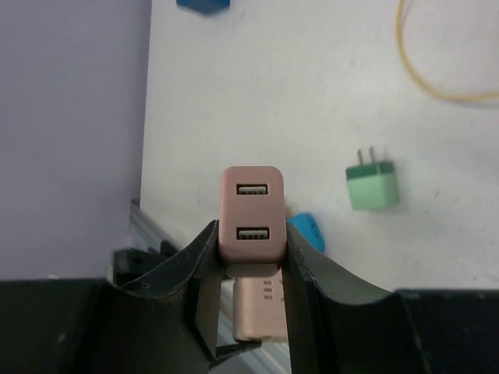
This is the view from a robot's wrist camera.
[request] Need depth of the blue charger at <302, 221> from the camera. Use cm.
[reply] Approximately 37.1 cm
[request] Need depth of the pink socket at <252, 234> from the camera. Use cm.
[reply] Approximately 11.5 cm
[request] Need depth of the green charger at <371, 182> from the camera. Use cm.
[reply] Approximately 29.1 cm
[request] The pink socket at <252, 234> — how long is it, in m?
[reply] Approximately 0.043 m
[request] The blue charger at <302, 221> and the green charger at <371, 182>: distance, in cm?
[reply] Approximately 10.6 cm
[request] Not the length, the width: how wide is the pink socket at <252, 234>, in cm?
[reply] Approximately 2.6 cm
